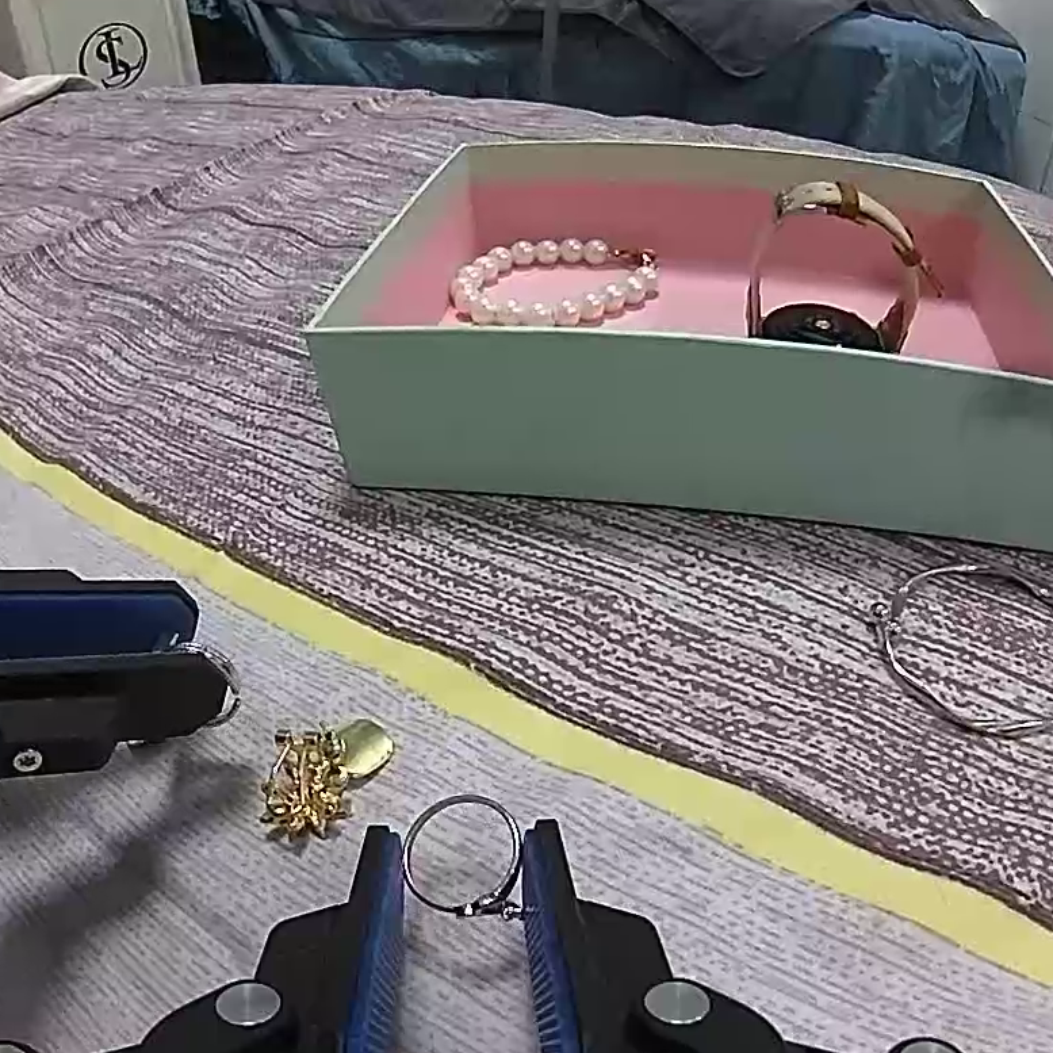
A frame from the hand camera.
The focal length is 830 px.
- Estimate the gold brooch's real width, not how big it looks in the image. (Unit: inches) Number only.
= 0.9
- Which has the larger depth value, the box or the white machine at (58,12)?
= white machine
